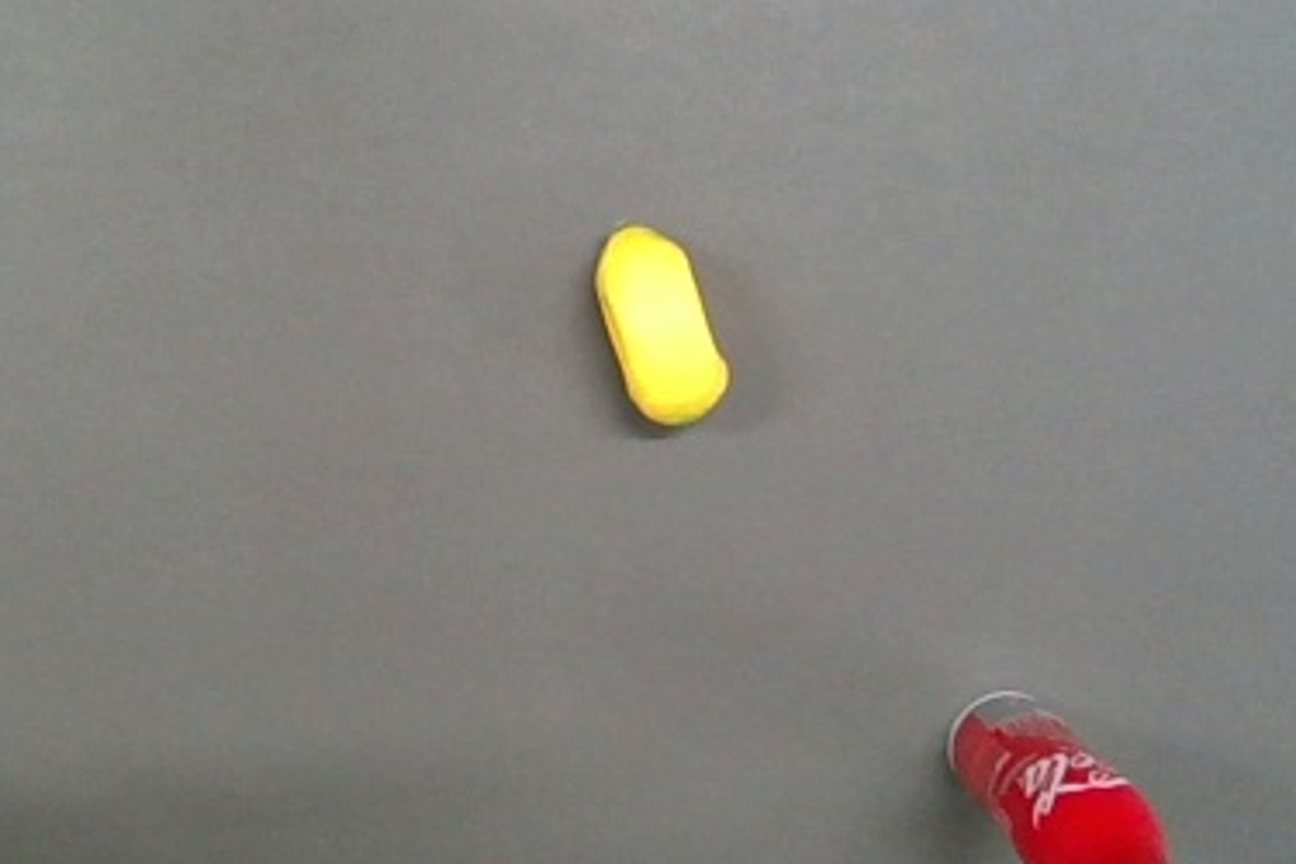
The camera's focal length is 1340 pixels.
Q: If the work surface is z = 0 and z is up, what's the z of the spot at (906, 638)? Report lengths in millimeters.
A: It's 0 millimetres up.
